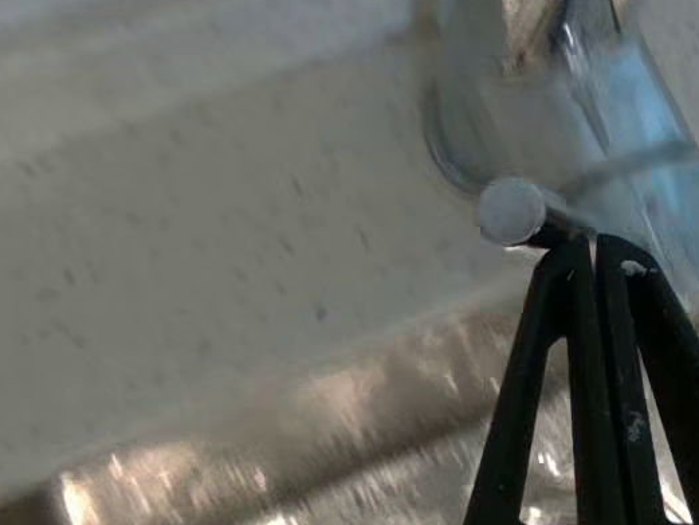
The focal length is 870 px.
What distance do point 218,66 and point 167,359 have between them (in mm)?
91

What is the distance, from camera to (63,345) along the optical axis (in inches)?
10.40

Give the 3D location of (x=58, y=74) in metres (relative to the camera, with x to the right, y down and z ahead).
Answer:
(-0.084, -0.056, 0.284)

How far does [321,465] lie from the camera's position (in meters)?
0.453

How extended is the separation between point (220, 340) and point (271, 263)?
2.6cm

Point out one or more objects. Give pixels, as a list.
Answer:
- lever knob (510, 208)

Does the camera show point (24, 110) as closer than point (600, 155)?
No

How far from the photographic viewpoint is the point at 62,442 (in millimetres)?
253

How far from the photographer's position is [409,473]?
44.7 cm

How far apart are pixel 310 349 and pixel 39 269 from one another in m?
0.081

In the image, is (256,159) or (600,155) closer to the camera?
(600,155)

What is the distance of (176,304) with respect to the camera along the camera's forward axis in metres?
0.265

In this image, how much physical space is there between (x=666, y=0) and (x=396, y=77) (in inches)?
4.10

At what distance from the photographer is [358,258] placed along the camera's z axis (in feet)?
0.866

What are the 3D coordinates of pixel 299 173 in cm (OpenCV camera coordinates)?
(-1.4, -2.7, 27.4)

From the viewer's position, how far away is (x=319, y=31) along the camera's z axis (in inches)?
11.18

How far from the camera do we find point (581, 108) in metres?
0.180
